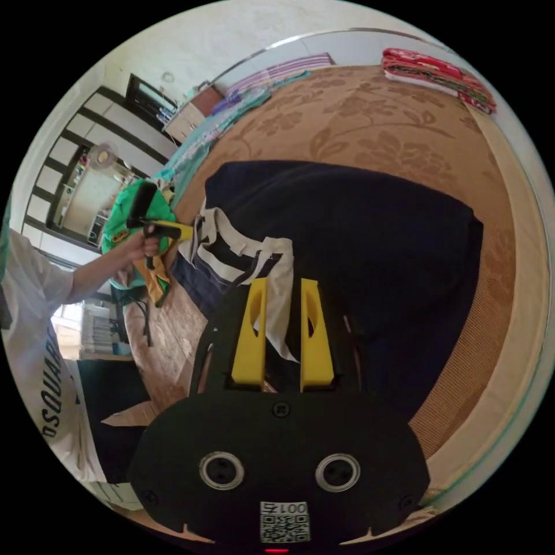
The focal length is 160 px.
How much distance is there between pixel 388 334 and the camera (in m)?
0.151

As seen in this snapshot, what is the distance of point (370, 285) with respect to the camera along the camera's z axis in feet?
0.566

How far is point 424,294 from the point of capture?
0.138m

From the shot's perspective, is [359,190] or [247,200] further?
[247,200]

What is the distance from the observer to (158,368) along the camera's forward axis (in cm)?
36.3

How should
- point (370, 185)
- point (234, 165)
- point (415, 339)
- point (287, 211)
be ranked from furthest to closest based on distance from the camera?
point (234, 165), point (287, 211), point (370, 185), point (415, 339)

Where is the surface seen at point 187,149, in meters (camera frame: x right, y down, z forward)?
(-0.743, -1.071, 0.917)

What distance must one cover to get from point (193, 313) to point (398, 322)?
37.4cm

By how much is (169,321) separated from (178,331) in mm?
62

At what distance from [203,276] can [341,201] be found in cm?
30.4

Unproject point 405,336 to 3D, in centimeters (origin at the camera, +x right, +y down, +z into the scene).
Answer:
(13.9, 5.9, 14.1)

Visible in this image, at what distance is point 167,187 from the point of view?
0.626m

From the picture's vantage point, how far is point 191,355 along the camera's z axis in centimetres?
30.5

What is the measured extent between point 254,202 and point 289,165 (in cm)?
10.8

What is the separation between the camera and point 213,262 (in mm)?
291

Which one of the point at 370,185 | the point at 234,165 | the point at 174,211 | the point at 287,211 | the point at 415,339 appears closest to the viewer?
the point at 415,339

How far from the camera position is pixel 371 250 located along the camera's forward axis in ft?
0.589

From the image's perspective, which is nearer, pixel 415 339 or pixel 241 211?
pixel 415 339

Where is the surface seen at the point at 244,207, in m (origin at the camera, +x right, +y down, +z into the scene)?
(-0.073, -0.157, 0.312)

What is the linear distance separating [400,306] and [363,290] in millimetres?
47

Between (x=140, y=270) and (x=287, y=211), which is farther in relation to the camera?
(x=140, y=270)

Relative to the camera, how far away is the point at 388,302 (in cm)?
15.8

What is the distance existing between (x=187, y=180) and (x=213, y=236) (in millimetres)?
558
